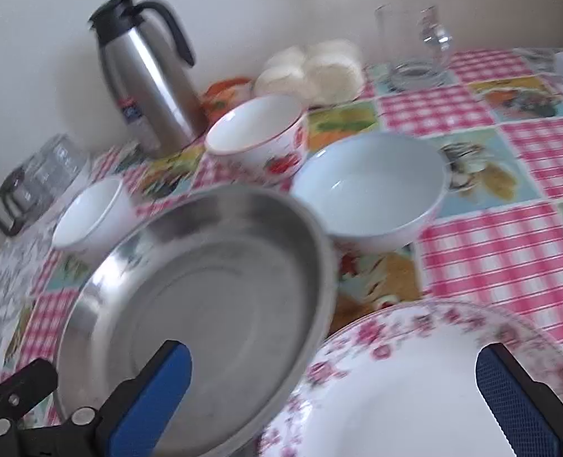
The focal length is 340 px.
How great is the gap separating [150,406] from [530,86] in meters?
0.508

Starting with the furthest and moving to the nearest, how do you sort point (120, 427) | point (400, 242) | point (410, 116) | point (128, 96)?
point (128, 96)
point (410, 116)
point (400, 242)
point (120, 427)

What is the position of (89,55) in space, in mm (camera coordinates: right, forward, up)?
(-415, 570, 358)

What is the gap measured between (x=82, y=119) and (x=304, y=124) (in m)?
0.616

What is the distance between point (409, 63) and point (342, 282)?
1.108 feet

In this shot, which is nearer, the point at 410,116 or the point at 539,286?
the point at 539,286

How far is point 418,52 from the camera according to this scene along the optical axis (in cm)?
38.7

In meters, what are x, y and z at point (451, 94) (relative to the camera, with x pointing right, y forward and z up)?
(0.211, 0.378, 0.176)

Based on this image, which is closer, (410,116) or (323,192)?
(323,192)

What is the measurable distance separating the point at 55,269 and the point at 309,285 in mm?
428

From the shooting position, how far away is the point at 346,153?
0.278 m

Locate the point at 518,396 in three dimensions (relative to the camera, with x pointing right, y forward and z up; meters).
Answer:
(0.061, 0.066, -0.045)

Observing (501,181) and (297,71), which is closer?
(501,181)

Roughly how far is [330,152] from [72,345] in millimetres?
266

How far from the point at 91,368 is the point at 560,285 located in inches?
13.72

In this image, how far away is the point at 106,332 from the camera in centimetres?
25.1

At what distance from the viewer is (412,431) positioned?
15.5 cm

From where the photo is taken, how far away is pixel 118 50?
16.47 inches

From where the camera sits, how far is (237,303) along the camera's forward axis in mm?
236

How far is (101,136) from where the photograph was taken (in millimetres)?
706

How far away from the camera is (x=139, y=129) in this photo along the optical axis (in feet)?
1.626

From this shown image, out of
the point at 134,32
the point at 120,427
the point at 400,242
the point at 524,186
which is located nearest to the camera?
the point at 120,427

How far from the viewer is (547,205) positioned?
21.9 cm
